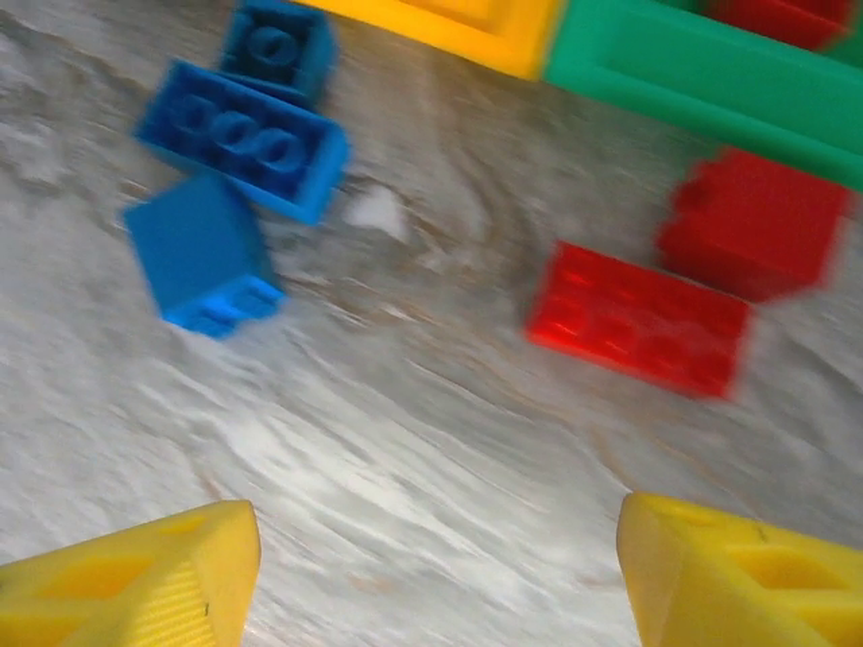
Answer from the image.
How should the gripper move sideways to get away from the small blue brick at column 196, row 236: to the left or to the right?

Right

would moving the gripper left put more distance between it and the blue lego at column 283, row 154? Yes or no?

No

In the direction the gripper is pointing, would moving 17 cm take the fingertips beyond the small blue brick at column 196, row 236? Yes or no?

Yes

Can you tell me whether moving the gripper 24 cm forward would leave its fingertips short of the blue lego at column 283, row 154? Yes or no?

No

